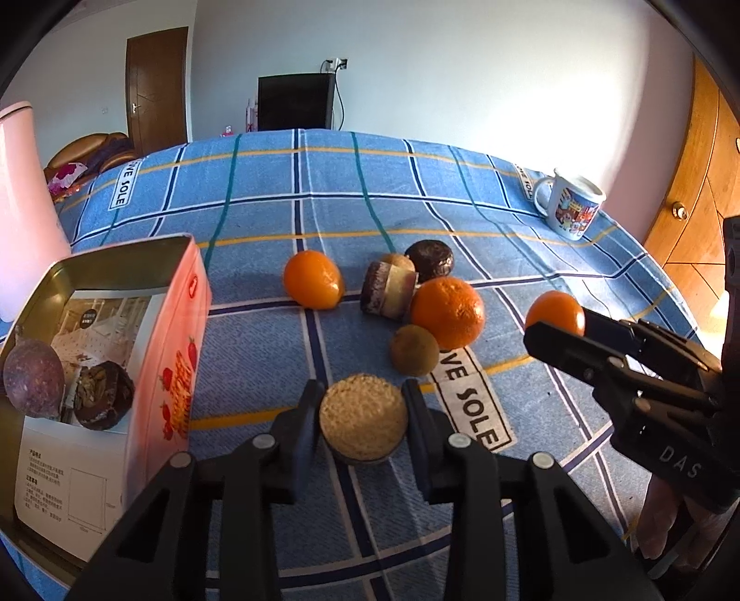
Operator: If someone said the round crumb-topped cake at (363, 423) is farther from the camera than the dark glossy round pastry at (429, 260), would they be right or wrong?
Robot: Wrong.
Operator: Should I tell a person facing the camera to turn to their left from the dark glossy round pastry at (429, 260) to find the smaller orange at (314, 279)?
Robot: No.
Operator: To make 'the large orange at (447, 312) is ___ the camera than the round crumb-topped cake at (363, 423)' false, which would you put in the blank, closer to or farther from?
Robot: Closer to.
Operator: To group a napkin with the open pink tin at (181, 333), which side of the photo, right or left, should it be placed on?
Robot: Left.
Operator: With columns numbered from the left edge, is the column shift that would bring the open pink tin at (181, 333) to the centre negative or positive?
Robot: Positive.
